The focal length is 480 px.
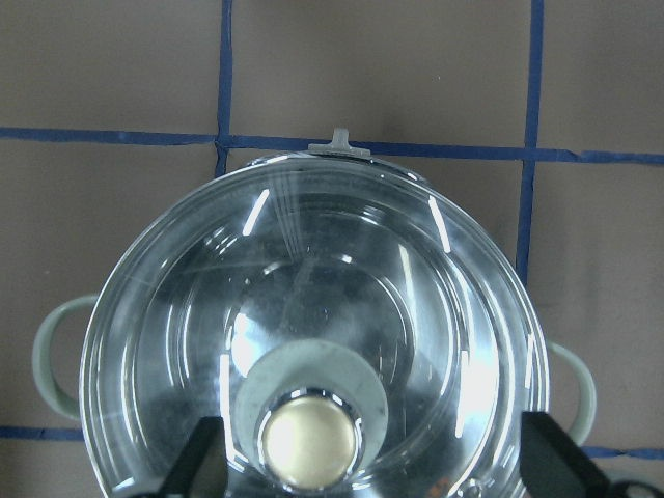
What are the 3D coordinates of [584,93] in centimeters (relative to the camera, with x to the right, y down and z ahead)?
(19.6, -12.1, 37.6)

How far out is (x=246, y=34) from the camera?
1.223 feet

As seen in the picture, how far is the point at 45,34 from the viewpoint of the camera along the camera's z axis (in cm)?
37.2

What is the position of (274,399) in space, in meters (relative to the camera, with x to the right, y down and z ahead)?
(-0.024, 0.060, 0.192)

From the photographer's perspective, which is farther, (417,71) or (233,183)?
(417,71)

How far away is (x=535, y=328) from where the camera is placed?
0.249m

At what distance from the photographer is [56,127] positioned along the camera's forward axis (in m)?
0.376

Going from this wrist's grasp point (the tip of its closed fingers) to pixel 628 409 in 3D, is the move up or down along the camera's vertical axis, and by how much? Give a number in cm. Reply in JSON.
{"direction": "down", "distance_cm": 7.3}

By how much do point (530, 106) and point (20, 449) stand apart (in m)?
0.494

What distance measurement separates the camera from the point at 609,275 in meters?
0.384

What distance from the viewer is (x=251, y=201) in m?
0.254

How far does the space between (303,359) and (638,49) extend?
0.365m

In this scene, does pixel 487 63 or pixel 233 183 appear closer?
pixel 233 183

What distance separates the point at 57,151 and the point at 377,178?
0.901ft

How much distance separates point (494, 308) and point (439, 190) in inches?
5.80

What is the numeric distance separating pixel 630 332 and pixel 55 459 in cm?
47.7

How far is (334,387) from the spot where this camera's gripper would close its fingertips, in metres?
0.037

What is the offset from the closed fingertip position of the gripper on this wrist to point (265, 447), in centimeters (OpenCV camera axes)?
(-3.9, 2.0, 2.7)

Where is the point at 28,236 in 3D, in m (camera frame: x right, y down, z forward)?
(-0.242, -0.010, 0.381)

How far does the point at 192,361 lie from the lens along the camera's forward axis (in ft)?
0.901

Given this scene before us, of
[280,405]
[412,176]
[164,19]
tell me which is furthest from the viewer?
[164,19]

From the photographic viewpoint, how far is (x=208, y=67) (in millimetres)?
374

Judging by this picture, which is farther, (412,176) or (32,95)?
(32,95)

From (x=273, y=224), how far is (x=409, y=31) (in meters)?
0.210

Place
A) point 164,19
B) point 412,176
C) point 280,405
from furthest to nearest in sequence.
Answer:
point 164,19 > point 412,176 > point 280,405

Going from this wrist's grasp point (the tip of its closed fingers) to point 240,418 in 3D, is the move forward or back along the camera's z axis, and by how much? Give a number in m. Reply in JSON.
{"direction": "forward", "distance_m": 0.046}

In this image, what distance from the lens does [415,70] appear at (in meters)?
0.375
